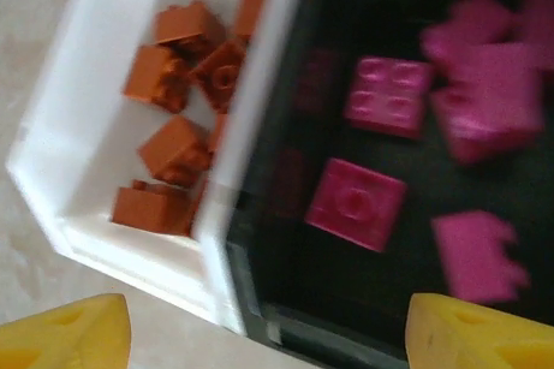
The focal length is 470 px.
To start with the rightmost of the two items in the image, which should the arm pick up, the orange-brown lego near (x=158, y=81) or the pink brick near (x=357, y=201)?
the pink brick

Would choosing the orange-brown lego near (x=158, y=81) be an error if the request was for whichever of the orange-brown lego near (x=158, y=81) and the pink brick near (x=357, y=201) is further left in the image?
no

